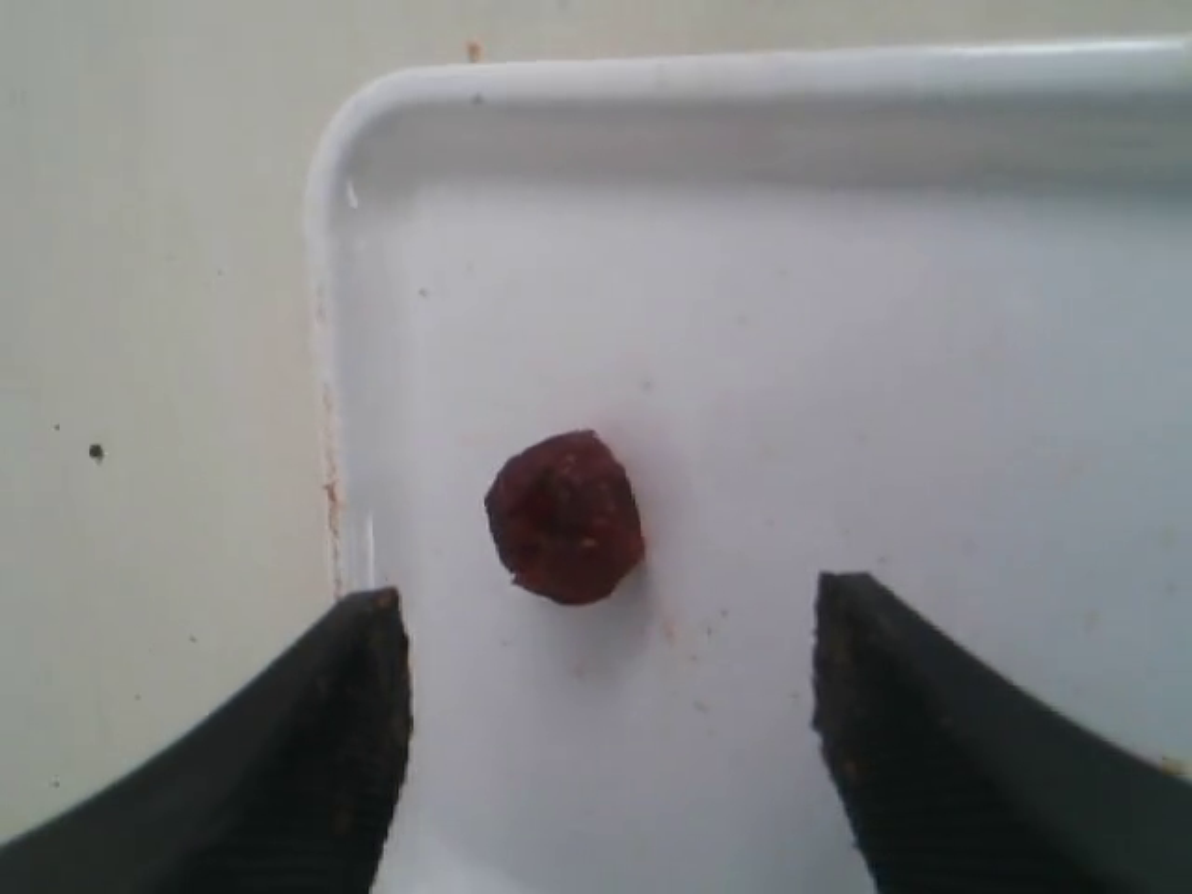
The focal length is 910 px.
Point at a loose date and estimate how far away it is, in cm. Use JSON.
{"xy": [565, 516], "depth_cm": 15.6}
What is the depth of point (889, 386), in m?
0.144
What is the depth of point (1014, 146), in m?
0.130
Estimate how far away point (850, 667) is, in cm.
10.3
